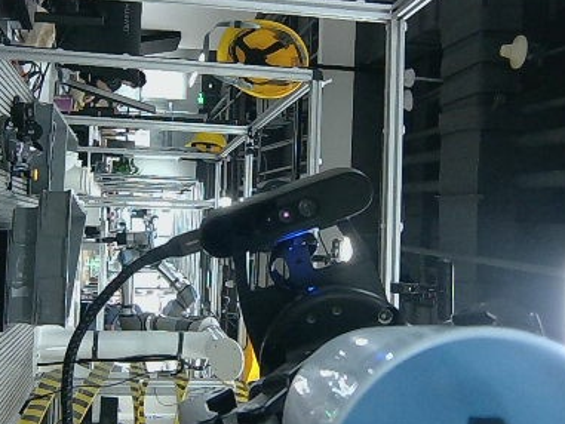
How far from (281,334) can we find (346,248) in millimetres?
50

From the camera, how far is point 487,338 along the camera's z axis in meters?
0.15

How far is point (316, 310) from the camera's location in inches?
11.29

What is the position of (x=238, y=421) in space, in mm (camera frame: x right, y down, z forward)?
(-15, 69, 230)

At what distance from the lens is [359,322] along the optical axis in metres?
0.29

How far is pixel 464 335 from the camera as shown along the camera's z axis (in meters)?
0.15

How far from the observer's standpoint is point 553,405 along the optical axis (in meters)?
0.15

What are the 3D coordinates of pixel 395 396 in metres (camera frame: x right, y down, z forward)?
(0.023, 0.037, 0.142)

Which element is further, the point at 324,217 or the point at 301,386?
the point at 324,217

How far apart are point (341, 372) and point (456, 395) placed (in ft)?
0.10

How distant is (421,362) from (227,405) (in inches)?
4.34

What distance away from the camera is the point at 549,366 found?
14.9cm

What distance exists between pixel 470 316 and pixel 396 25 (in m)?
1.28

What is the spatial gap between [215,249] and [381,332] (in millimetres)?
151

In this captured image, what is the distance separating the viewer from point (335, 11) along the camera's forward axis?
141.3 centimetres

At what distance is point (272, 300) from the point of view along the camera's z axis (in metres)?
0.30

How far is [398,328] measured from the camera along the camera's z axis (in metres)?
0.18

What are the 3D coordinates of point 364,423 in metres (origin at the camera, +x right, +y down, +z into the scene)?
(0.016, 0.042, 0.139)
